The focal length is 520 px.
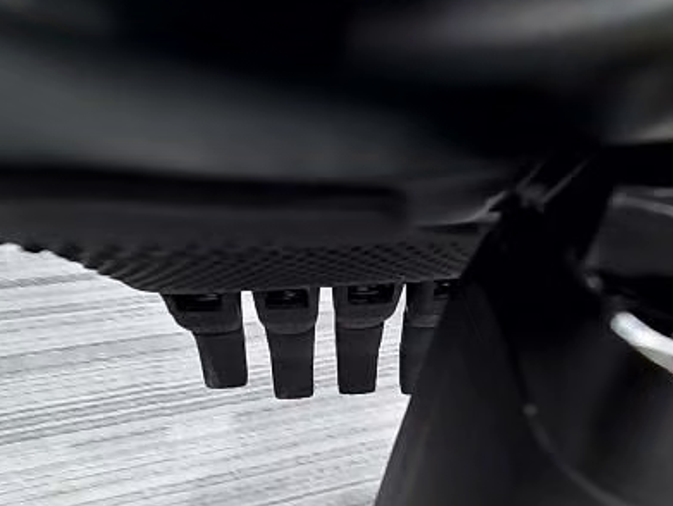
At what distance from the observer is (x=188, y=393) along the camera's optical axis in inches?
25.83

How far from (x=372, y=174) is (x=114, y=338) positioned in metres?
0.70

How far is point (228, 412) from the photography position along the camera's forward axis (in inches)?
25.69

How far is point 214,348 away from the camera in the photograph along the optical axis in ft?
0.54

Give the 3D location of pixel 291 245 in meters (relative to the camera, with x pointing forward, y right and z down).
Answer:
(0.075, -0.006, -0.001)

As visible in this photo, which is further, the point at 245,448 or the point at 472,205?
the point at 245,448

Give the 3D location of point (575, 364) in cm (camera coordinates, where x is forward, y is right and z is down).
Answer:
(5.3, 2.5, 1.1)

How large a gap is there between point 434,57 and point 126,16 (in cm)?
2.7

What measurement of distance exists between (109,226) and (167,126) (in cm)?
1.9

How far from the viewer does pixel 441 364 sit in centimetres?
6.9

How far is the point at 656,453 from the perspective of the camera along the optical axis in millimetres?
49

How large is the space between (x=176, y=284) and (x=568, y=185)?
0.07m

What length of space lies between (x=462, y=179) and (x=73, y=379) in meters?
0.70

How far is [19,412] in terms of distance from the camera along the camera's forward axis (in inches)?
24.19

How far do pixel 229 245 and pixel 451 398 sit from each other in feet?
0.12

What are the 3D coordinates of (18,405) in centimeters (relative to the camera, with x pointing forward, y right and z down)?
(61.9, -39.7, 18.9)

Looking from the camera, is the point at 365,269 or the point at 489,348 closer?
the point at 489,348

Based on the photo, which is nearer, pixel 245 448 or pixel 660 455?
pixel 660 455

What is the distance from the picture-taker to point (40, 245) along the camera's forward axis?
71mm

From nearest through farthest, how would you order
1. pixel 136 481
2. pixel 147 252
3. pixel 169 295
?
pixel 147 252, pixel 169 295, pixel 136 481

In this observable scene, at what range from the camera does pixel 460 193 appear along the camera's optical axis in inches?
2.46

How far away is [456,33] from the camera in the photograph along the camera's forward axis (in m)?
0.05

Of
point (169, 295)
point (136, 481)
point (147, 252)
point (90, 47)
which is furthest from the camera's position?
point (136, 481)
